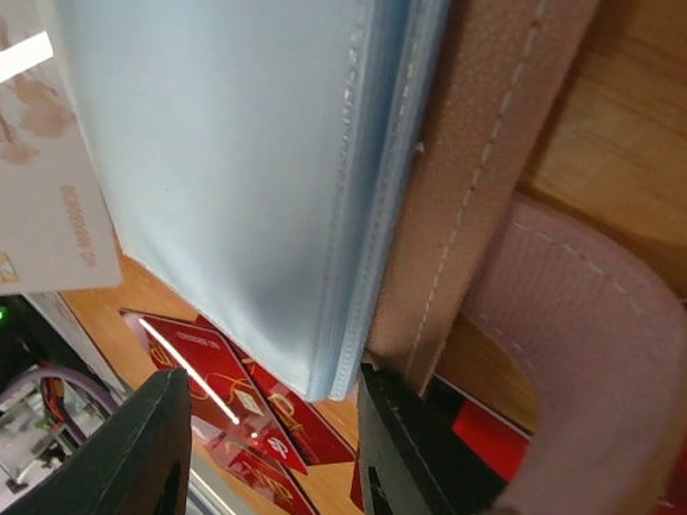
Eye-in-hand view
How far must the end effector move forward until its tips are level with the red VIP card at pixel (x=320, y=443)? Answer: 32 mm
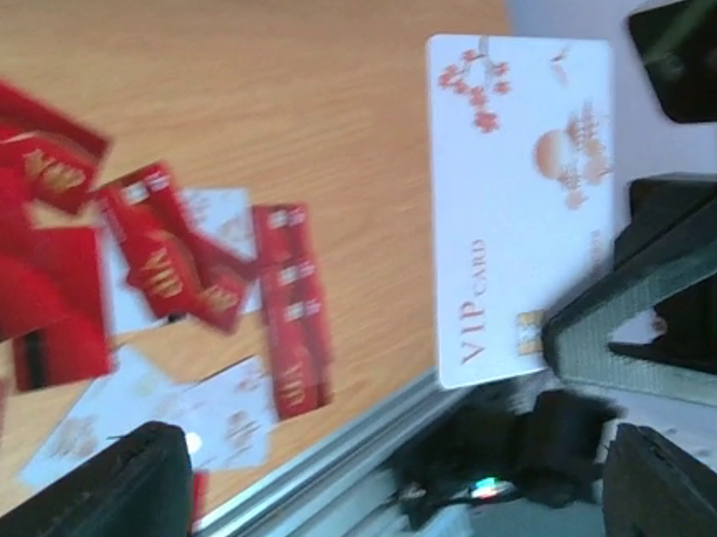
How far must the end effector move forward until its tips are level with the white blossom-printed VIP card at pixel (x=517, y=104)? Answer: 86 mm
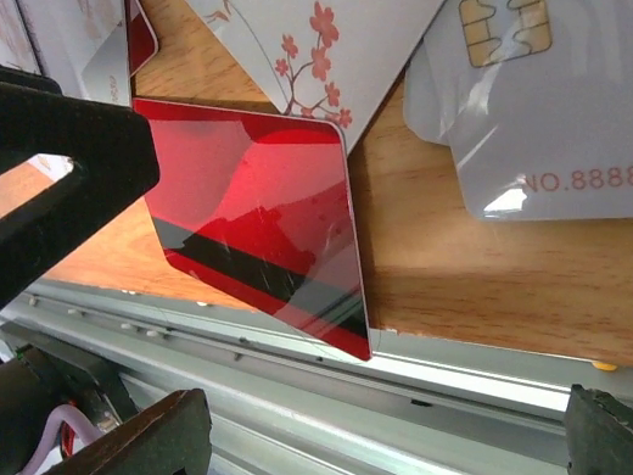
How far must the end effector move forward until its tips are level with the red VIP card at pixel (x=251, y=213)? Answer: 32 mm
